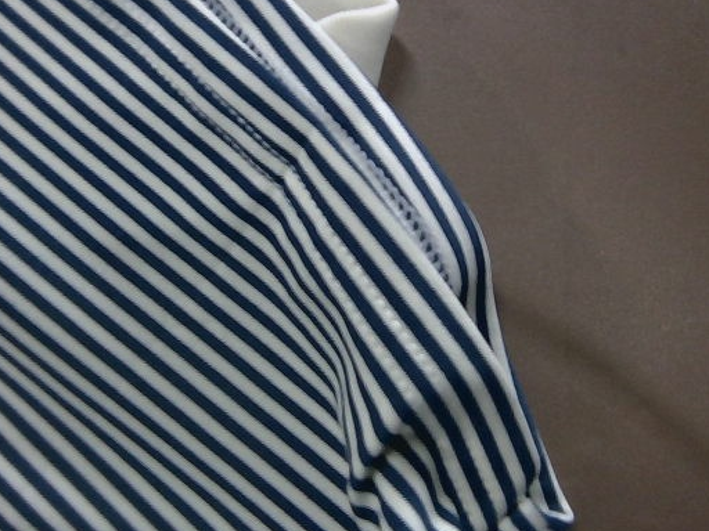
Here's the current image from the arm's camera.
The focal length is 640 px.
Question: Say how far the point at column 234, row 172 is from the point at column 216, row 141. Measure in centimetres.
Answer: 0.9 cm

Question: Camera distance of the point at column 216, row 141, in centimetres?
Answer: 16.1 cm

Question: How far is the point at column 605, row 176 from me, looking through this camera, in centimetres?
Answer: 16.6 cm

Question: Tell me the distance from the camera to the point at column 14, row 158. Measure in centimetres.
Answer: 16.5 cm

